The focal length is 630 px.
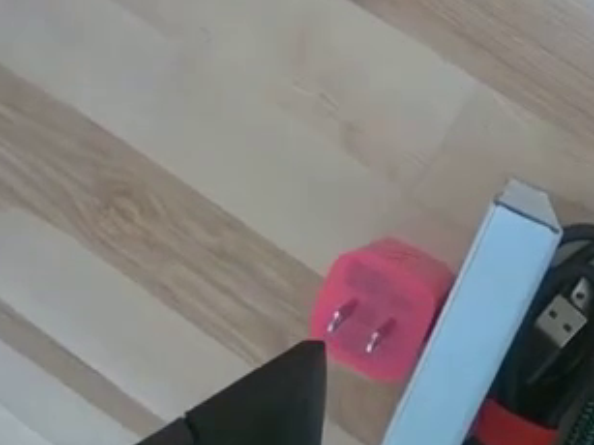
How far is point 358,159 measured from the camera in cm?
22.2

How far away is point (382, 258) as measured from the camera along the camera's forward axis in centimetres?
18.3

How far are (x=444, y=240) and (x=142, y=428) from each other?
5.89 inches

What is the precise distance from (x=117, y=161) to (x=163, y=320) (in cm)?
6.5

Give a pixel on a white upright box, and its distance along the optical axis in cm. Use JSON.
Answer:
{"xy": [430, 416], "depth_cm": 12.9}

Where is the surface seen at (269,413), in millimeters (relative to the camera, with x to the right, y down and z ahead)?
(-3, 23, 77)

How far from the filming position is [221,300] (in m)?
0.25

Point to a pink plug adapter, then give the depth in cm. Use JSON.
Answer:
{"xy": [380, 308], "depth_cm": 18.1}

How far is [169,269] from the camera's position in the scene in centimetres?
25.7

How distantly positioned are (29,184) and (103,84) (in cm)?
5.4

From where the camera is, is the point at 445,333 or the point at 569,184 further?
the point at 569,184

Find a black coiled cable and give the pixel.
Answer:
(544, 378)

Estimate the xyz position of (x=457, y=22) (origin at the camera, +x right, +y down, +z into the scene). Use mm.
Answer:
(53, -66, 204)

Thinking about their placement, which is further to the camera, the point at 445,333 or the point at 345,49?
the point at 345,49

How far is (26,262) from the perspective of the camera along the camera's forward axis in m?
0.28

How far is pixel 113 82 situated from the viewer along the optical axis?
0.849ft

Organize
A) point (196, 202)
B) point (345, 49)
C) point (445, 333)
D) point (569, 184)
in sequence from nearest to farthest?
point (445, 333) → point (569, 184) → point (345, 49) → point (196, 202)

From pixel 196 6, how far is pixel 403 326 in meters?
0.14

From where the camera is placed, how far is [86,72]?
263mm

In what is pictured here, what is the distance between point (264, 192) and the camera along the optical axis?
0.780 feet
